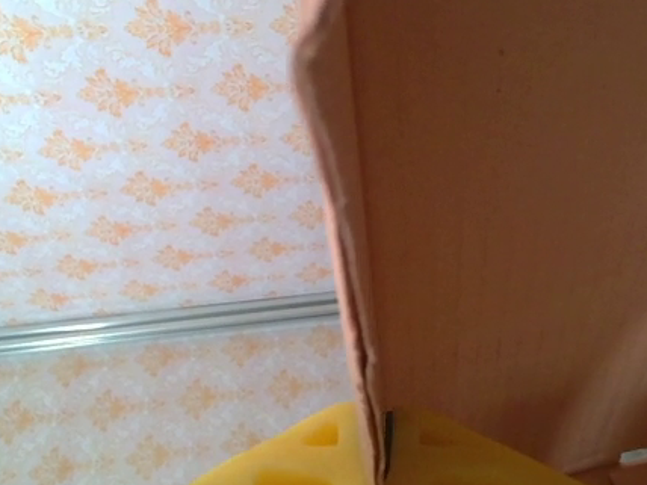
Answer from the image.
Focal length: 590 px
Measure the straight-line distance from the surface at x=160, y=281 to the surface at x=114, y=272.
6.4 cm
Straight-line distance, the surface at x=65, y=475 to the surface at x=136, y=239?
32.7 cm
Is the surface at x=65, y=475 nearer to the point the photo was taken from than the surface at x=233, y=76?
no
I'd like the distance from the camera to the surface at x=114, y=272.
83.4 cm
